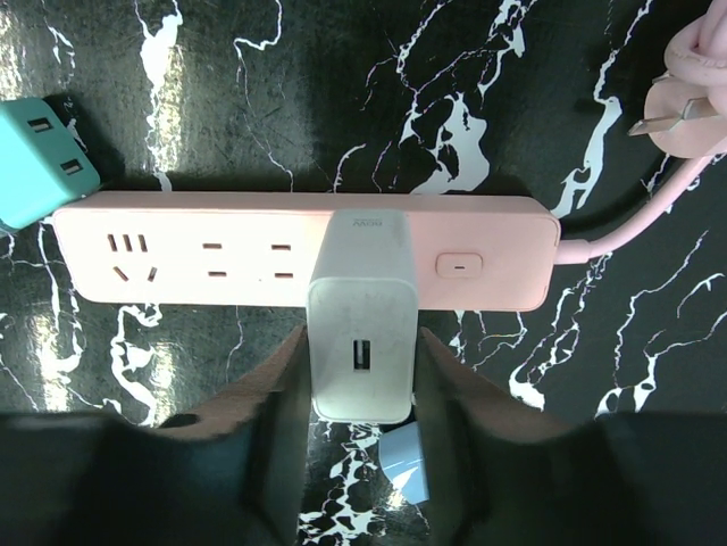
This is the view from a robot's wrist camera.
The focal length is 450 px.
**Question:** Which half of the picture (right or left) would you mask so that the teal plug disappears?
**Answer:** left

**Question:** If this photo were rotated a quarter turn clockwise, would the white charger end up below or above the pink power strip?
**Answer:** below

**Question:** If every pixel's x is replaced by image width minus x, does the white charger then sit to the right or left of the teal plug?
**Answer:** left

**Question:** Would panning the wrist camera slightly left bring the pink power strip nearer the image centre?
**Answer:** yes

